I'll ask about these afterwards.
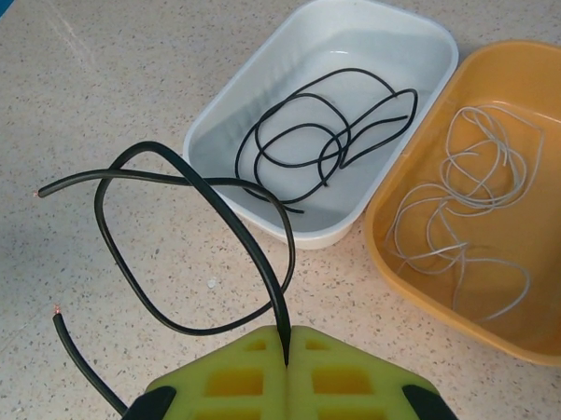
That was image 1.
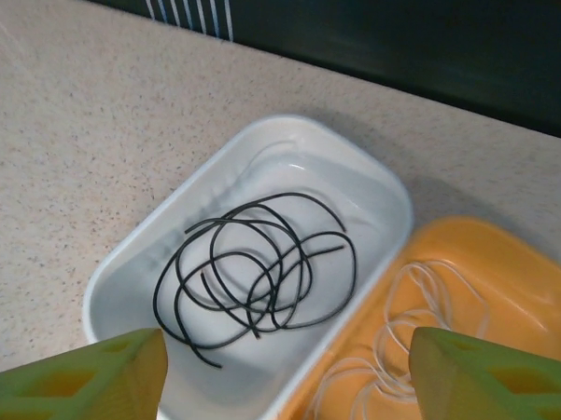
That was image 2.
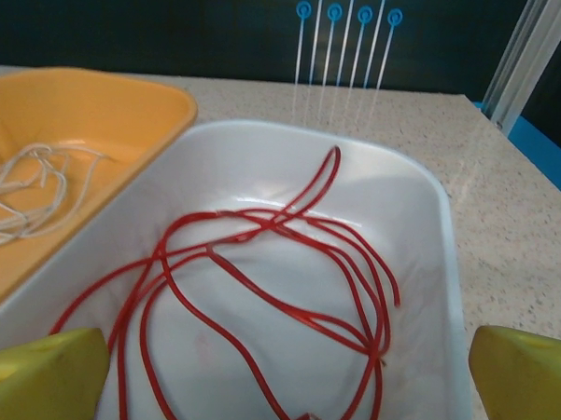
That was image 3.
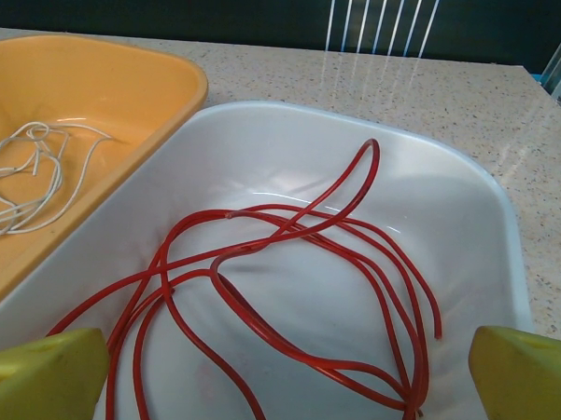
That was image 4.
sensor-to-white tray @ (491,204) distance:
16 centimetres
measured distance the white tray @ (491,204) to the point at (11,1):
51 centimetres
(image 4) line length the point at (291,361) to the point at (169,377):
5 centimetres
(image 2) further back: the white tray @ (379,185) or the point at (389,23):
the point at (389,23)
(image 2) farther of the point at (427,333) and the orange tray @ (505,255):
the orange tray @ (505,255)
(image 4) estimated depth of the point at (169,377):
16 centimetres
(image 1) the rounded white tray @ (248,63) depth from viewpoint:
34 centimetres
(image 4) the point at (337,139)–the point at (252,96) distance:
16 centimetres
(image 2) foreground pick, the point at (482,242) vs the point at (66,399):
the point at (66,399)
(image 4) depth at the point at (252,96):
34 centimetres
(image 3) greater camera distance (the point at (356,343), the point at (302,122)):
the point at (302,122)
